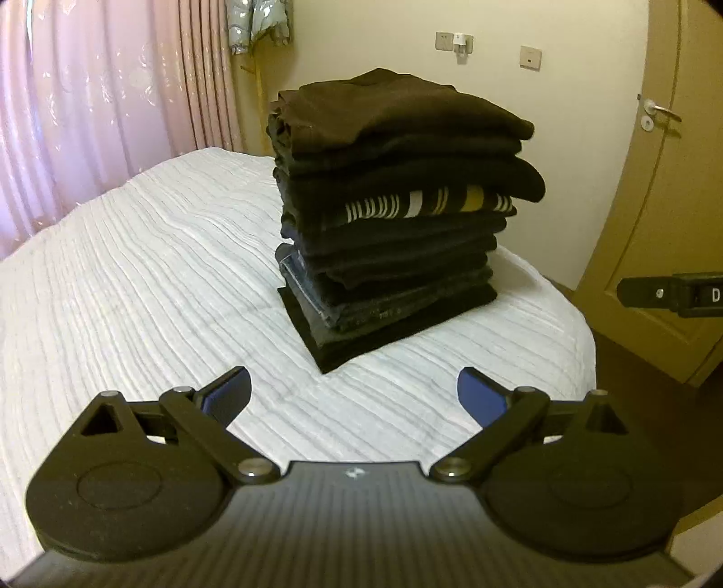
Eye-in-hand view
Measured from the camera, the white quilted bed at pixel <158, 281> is 25.4in away.
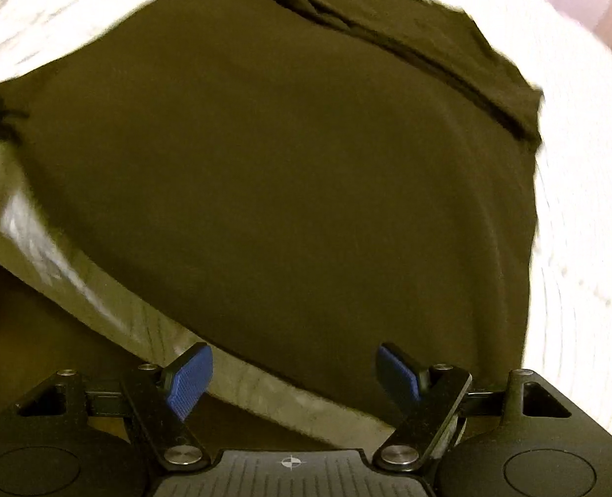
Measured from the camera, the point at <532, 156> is 15.8in away.
